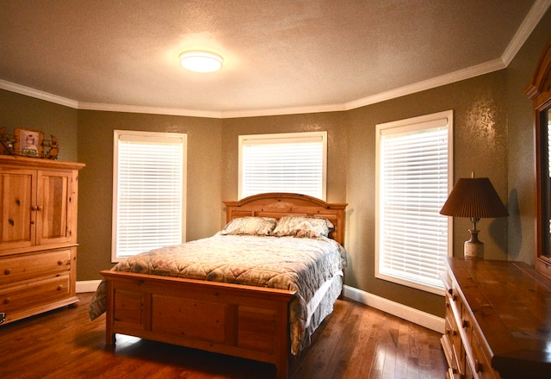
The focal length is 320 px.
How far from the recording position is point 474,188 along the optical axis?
2416mm

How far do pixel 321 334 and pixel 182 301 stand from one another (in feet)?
4.59

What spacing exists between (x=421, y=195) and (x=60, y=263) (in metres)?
4.08

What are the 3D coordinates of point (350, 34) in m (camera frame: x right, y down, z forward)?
(0.58, -1.19, 2.45)

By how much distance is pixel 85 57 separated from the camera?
9.61ft

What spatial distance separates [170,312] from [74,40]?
2335 millimetres

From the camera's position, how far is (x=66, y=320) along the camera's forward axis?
3354 mm

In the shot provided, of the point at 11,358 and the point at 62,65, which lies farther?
the point at 62,65

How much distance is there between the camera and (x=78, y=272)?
4.38 meters

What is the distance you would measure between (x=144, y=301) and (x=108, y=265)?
2198mm

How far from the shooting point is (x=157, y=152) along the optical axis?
15.3ft

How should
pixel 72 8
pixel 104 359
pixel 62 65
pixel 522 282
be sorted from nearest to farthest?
pixel 522 282, pixel 72 8, pixel 104 359, pixel 62 65

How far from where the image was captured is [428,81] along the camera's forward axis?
3340 mm

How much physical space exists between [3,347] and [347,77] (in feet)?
13.2

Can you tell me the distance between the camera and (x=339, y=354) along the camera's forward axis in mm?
2701

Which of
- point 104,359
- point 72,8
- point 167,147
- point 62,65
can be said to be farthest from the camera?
point 167,147

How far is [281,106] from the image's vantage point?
454cm

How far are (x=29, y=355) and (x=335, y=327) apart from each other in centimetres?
269

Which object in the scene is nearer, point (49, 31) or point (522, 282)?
point (522, 282)

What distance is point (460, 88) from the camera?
312cm

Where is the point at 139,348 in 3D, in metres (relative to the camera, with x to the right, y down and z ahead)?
(-1.17, 1.37, 2.76)

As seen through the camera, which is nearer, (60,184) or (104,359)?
(104,359)

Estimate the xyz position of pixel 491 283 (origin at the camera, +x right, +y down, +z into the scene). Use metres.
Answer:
(1.11, 0.49, 1.65)
